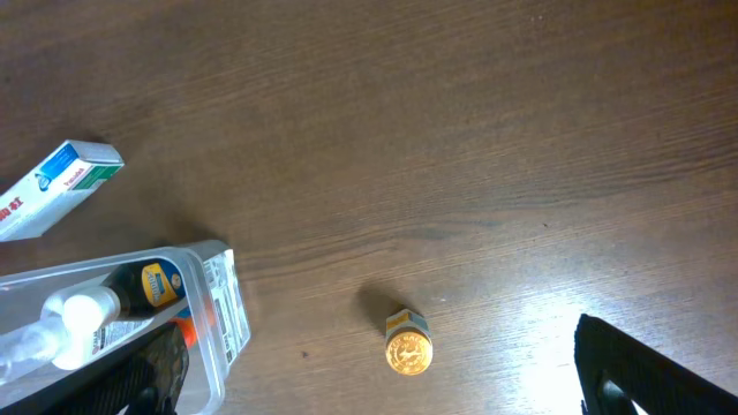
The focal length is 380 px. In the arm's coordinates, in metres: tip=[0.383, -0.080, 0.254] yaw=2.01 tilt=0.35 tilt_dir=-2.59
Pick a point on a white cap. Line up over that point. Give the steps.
White cap: at (93, 304)
Going straight down, the gripper lands at: (379, 222)
Error right in the picture ≈ -0.195 m
Error up in the picture ≈ -0.045 m
Picture right, in the arm's axes = (cos(yaw), sin(yaw)) = (cos(2.01), sin(2.01)) = (-0.425, 0.905)
Picture up, in the arm's axes = (-sin(yaw), cos(yaw)) = (-0.905, -0.425)
Move = error right × picture right + error up × picture up = -0.195 × (-0.425, 0.905) + (-0.045) × (-0.905, -0.425) = (0.124, -0.157) m
Target = tip + move = (0.383, -0.080) + (0.124, -0.157) = (0.507, -0.237) m
Length of the move = √(0.124² + (-0.157)²) = 0.200 m
Lined up before moving (within 0.02 m)? 0.200 ≥ 0.02, so no
